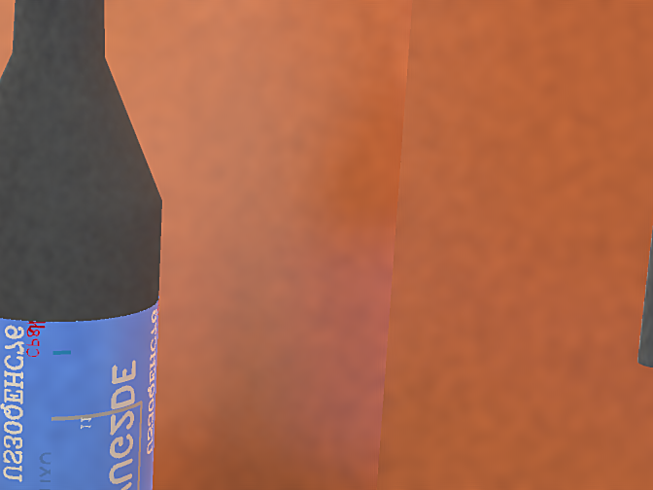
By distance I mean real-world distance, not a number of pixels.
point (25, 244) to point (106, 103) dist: 57 mm.
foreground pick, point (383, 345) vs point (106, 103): Point (106, 103).
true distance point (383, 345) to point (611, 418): 98 mm.
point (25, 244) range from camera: 411 mm.
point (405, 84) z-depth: 479 mm.
